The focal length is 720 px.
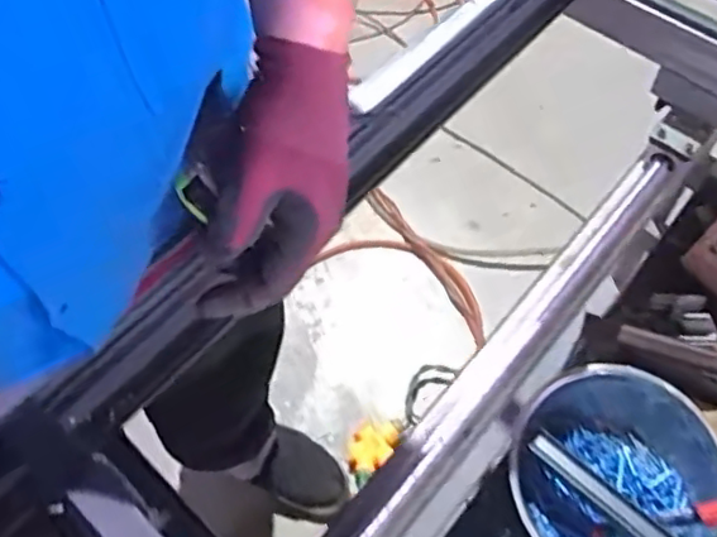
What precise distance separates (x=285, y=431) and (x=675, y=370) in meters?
0.777

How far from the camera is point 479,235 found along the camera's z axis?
1728 millimetres

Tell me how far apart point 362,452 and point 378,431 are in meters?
0.047

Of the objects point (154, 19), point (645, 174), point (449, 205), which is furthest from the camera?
point (449, 205)

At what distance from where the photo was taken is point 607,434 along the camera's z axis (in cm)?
83.1

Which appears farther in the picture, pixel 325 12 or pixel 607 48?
pixel 607 48

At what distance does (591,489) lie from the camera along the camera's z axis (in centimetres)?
72.6

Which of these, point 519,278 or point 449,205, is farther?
point 449,205

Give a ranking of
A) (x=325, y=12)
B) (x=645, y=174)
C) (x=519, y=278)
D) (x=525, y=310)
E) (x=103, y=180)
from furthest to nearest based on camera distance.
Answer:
1. (x=519, y=278)
2. (x=645, y=174)
3. (x=525, y=310)
4. (x=325, y=12)
5. (x=103, y=180)

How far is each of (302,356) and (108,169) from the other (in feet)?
4.028

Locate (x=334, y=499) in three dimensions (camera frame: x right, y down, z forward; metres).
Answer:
(-0.041, 0.396, 1.347)

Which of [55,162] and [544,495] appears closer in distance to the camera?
[55,162]

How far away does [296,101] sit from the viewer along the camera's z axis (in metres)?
0.400

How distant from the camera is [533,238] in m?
1.663

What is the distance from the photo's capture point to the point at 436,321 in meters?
1.563

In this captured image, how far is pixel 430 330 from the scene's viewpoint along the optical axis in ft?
5.107

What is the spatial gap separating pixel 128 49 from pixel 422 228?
153.4cm

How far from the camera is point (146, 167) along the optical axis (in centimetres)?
32.8

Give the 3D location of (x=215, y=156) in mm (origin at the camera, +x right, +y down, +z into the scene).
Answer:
(-83, -67, 412)

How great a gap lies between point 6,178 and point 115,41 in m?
0.067

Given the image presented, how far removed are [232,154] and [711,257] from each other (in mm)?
674

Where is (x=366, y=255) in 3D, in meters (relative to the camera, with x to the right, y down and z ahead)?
(0.019, -0.038, 1.676)

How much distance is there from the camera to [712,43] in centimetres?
70.3
